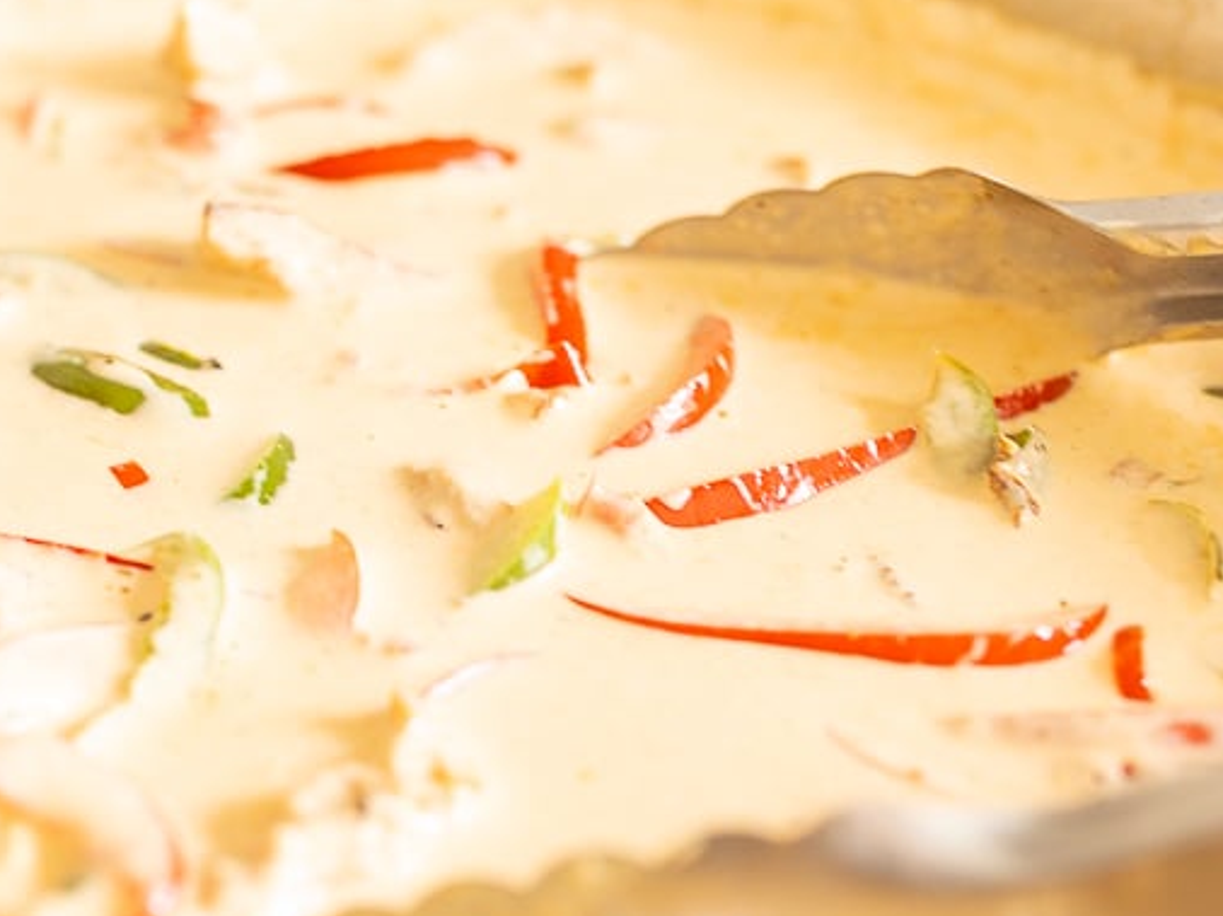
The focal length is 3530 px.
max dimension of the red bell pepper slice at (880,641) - 56 mm
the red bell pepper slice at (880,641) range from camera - 383 mm
